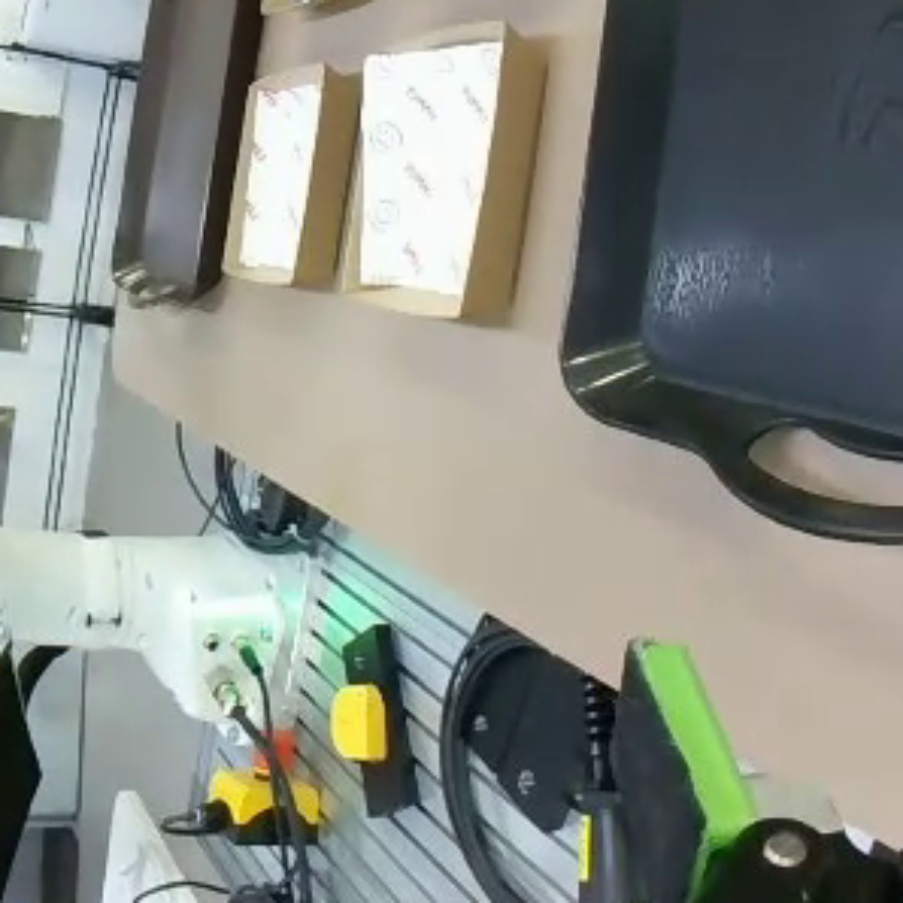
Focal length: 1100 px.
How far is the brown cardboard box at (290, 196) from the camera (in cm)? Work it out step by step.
Physical span ≈ 14.5 cm
Edge pixels: (278, 282), (308, 69)
Span in pixels = √((308 - 278)² + (282 - 69)²) = 215 px
Depth = focal length × physical span / span in pixels = 1100 × 14.5 / 215 = 74.2 cm
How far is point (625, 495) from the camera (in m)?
0.432
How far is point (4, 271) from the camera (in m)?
3.996
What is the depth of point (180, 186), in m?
0.945
